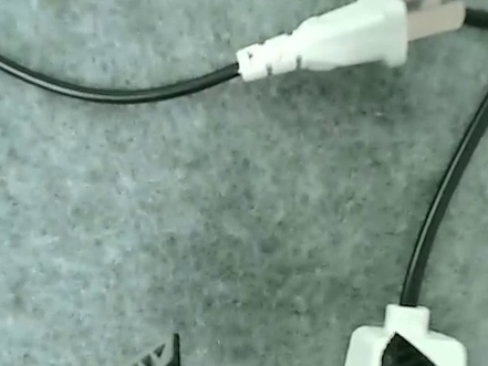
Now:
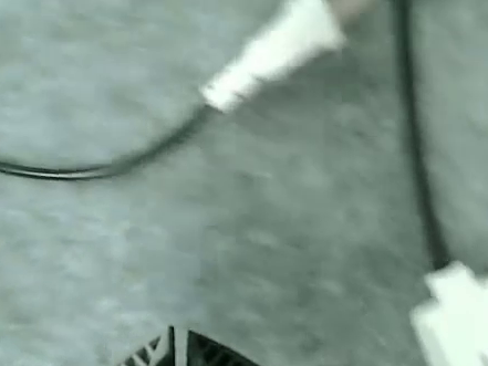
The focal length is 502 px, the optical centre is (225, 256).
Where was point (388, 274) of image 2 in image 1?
[344, 306]
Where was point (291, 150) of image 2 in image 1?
[300, 149]
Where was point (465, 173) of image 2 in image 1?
[454, 233]
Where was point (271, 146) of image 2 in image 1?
[281, 136]
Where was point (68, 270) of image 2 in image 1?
[10, 188]
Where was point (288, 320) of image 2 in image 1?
[231, 319]
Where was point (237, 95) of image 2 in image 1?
[268, 69]
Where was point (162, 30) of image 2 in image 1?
out of view
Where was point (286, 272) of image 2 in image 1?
[247, 272]
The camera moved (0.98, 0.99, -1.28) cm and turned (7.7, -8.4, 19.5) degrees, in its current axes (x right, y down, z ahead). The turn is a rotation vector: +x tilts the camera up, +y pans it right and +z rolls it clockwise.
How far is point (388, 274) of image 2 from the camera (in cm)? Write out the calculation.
In image 1: (344, 306)
Lens distortion: small
Without the rotation = (344, 306) rotated by (-7.7, 8.4, -19.5) degrees = (449, 319)
Shift in x = 449 - 388 = 61 px
Pixels from centre = 449 - 225 = 224 px
Depth = (focal length · move right - pixels from centre · move ahead) / shift = (502 · 0.98 - 224 · (-1.28)) / 61 = (491.96 - (-286.72)) / 61 = 778.68 / 61 = 12.8 cm
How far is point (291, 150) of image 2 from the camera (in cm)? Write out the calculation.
In image 1: (300, 149)
Lens distortion: small
Without the rotation = (300, 149) rotated by (-7.7, 8.4, -19.5) degrees = (344, 184)
Shift in x = 344 - 291 = 53 px
Pixels from centre = 344 - 225 = 119 px
Depth = (focal length · move right - pixels from centre · move ahead) / shift = (502 · 0.98 - 119 · (-1.28)) / 53 = (491.96 - (-152.32)) / 53 = 644.28 / 53 = 12.2 cm
